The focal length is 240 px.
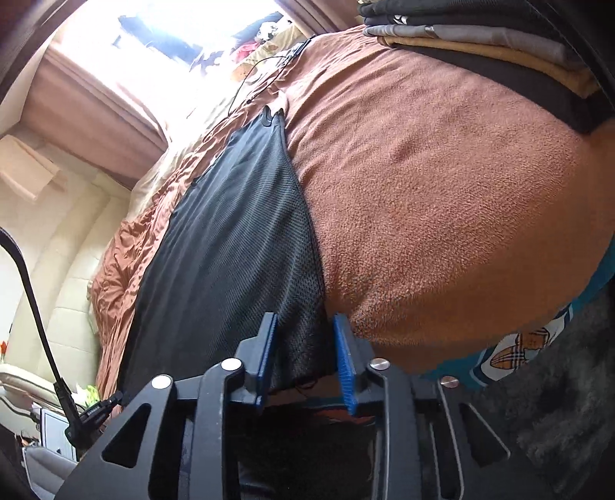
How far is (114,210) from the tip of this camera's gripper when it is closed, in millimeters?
1788

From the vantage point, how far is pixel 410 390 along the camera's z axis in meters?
0.07

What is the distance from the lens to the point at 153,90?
39.86 inches

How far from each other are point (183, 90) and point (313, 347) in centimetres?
195.7

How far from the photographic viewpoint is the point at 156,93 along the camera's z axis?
1.03m

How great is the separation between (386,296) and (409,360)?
3.6 cm

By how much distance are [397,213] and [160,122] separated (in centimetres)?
144.8

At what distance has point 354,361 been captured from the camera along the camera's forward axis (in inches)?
3.30

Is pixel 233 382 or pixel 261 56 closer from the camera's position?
pixel 233 382

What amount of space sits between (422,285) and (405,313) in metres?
0.02

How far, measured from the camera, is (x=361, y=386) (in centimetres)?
7.4

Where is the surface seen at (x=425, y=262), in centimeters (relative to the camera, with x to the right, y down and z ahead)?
(5.5, 0.0, 10.0)

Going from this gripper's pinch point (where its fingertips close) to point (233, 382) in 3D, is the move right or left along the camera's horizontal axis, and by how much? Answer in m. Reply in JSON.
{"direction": "left", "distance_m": 0.026}

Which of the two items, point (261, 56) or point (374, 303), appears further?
point (261, 56)

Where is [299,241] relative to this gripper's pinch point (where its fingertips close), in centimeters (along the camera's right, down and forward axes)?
(-0.4, -4.9, 1.9)

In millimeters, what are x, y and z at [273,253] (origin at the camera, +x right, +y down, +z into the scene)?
(-20, -6, 154)

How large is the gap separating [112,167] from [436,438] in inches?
75.98

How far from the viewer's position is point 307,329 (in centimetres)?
11.6

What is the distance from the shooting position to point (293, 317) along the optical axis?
0.12 meters

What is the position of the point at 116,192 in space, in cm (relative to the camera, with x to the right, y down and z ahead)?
(-136.6, -51.1, 131.2)

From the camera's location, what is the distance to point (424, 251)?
10.2cm

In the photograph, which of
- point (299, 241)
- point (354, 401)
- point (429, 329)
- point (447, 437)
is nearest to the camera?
point (447, 437)

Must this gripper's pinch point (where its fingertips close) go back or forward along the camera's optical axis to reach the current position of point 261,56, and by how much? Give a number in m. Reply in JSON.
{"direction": "forward", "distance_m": 0.865}

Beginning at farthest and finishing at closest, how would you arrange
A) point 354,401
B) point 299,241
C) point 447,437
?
1. point 299,241
2. point 354,401
3. point 447,437

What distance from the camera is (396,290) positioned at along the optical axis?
108mm

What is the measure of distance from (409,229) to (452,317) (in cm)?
4.7
